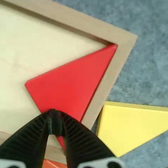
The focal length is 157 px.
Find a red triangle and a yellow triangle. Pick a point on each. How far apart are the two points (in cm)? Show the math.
Red triangle: at (71, 85), depth ≈ 11.6 cm
Yellow triangle: at (132, 122), depth ≈ 12.5 cm
Gap in the image plane ≈ 5.6 cm
Depth gap = 12.5 - 11.6 = 0.9 cm
Total distance = √(gap in the image plane² + depth gap²) = √(5.6² + 0.9²) = 5.7 cm
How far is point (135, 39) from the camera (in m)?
0.10
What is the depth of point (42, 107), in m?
0.12
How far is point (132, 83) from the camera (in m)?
0.12
